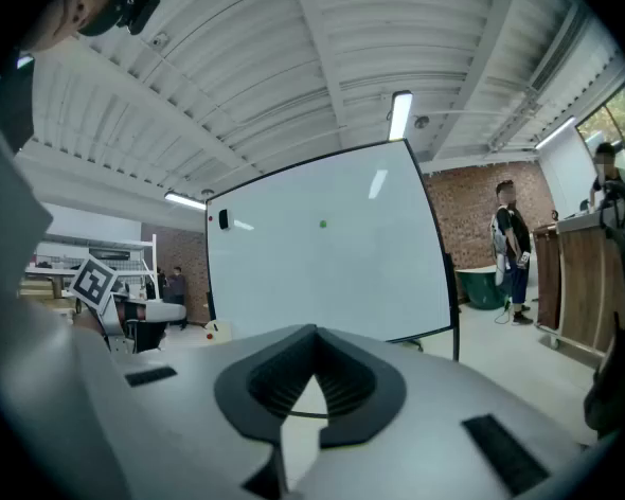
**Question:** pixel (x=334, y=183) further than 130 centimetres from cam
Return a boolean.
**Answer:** false

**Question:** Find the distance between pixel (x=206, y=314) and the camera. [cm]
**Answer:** 322 centimetres

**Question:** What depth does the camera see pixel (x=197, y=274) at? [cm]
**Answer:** 334 centimetres

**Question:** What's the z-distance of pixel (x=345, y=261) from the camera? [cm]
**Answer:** 67 centimetres

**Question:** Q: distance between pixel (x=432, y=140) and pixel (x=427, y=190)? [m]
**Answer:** 2.73 metres

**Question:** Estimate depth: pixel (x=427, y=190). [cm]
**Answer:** 59 centimetres

